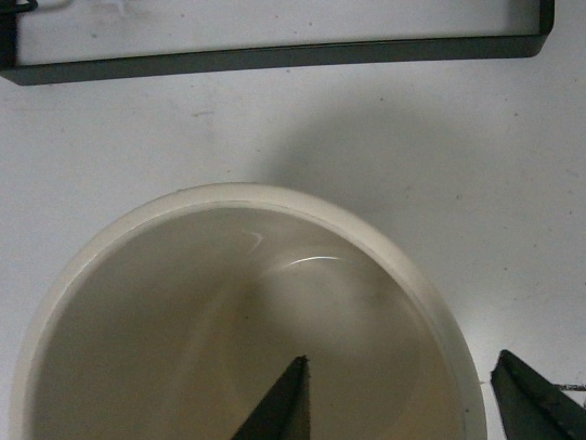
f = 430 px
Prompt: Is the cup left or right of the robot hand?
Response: left

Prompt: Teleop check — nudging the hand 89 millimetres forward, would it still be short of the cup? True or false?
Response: false

